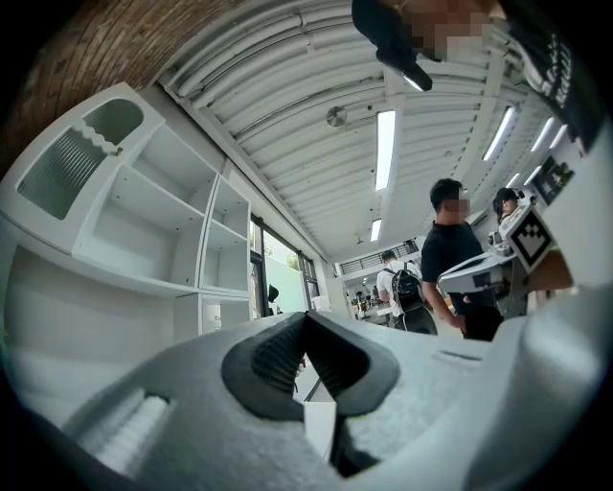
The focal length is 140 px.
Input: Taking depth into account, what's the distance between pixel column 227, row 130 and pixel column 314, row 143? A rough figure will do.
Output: 1.01 m
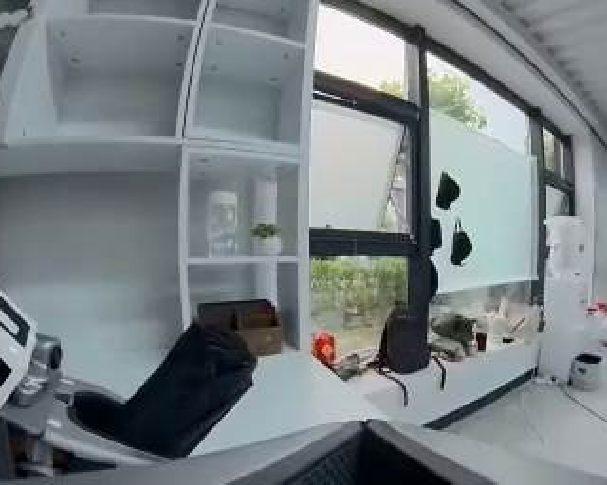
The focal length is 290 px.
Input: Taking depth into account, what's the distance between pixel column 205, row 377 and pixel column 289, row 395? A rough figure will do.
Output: 0.35 m
